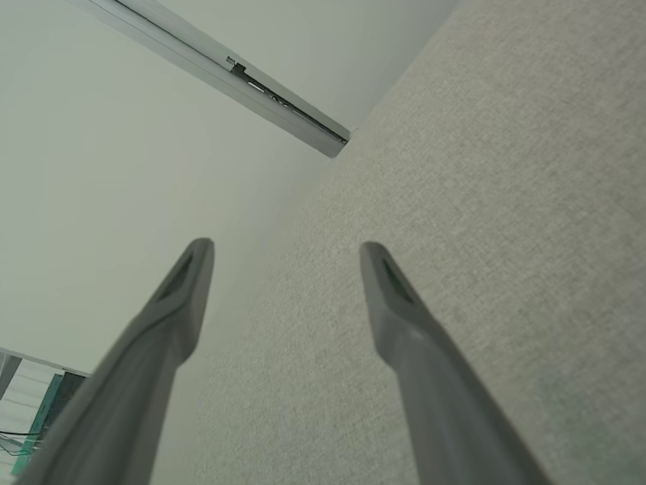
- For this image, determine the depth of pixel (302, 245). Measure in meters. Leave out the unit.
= 0.37
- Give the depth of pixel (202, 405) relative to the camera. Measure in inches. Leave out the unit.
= 16
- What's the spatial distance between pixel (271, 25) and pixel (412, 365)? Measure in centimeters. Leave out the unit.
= 63
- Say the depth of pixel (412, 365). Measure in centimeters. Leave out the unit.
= 7
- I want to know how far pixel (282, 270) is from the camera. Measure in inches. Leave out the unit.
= 15
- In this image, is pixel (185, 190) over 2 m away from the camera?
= no
